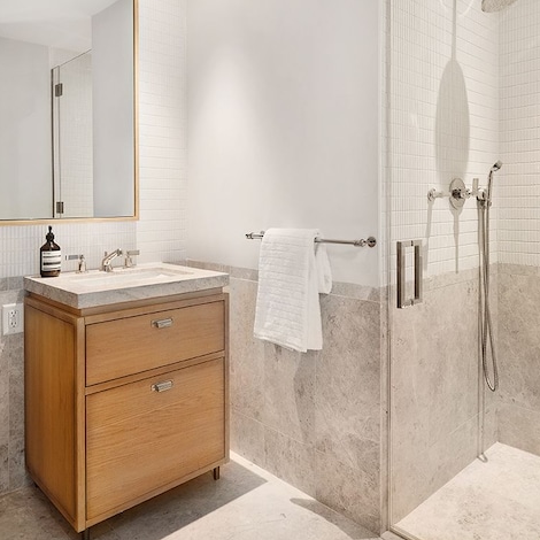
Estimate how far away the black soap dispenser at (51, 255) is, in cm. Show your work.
Endpoints: (50, 226), (50, 277)
True span ≈ 21.2 cm
Apparent span = 277 − 226 = 51 px
Focal length ≈ 540 px
Depth = focal length × true span ÷ apparent span = 540 × 21.2 ÷ 51 = 224.5 cm
